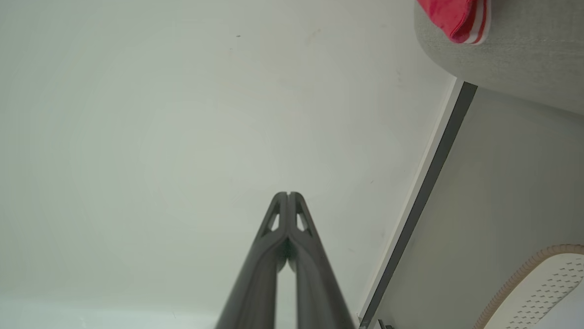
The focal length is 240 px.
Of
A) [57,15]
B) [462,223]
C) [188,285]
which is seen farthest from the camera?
[188,285]

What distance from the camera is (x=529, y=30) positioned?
0.582ft

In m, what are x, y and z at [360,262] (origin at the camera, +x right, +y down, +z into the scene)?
(0.244, 0.356, 0.848)

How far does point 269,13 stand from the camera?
52.5cm

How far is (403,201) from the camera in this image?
74.7 cm

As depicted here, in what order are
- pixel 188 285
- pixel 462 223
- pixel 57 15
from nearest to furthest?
pixel 57 15, pixel 462 223, pixel 188 285

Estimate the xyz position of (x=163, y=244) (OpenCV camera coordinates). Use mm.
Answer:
(-430, 266, 775)

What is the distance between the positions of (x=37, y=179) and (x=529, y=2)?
3.350 ft

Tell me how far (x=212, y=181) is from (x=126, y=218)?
31.0 cm

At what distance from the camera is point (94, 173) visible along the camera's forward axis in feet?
2.145

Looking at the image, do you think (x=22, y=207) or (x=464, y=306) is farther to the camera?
(x=22, y=207)

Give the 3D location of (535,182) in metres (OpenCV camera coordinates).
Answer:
(0.474, 0.033, 0.451)

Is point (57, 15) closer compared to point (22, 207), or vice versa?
point (57, 15)

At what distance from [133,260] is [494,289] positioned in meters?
1.045

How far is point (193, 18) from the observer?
521 mm

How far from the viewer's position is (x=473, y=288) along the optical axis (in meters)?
0.552

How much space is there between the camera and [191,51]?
546 millimetres

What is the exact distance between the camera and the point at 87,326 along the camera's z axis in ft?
3.090

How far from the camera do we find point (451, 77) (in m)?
0.599

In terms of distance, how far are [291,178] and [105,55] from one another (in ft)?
1.715

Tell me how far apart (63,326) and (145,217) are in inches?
31.15

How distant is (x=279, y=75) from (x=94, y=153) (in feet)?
1.735

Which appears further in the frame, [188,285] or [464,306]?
[188,285]
